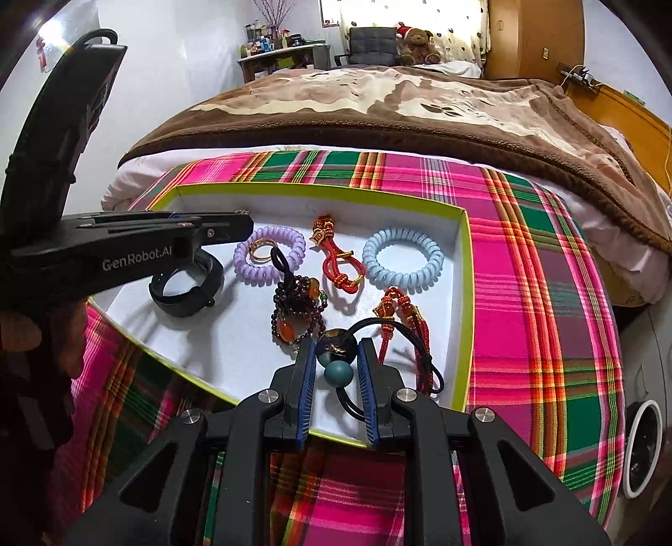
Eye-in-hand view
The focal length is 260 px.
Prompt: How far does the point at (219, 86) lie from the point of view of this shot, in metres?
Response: It's about 1.488 m away.

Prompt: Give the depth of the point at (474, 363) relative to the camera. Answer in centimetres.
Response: Close to 12.4 cm.

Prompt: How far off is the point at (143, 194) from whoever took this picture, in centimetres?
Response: Maybe 30.3 cm.

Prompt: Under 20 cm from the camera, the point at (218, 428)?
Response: yes

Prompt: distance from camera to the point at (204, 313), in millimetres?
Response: Roughly 159 mm from the viewpoint.

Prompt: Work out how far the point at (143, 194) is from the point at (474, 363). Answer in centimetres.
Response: ~45.3 cm

